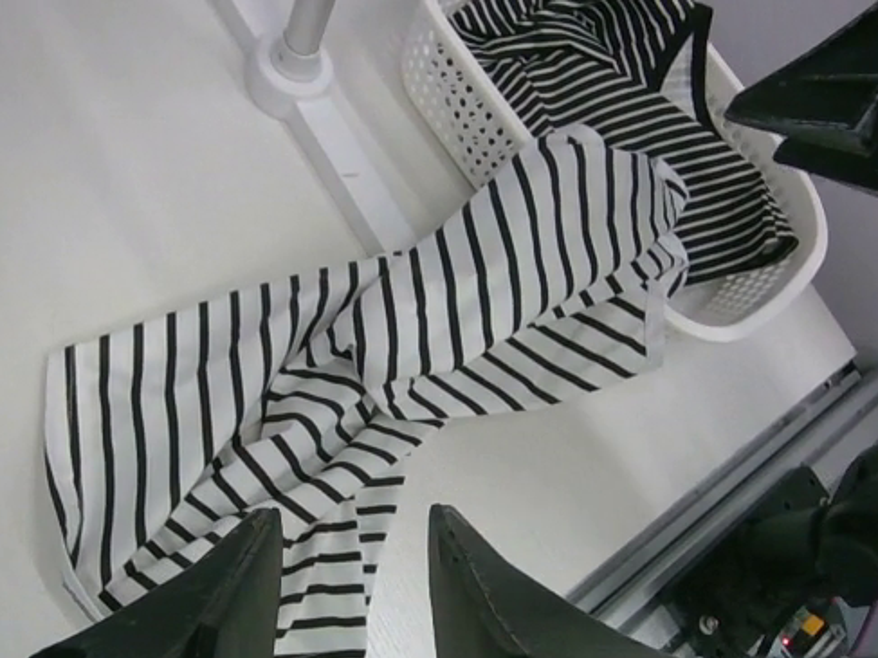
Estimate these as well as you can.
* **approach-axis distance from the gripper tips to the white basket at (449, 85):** 0.414 metres.
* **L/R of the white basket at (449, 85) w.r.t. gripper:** Right.
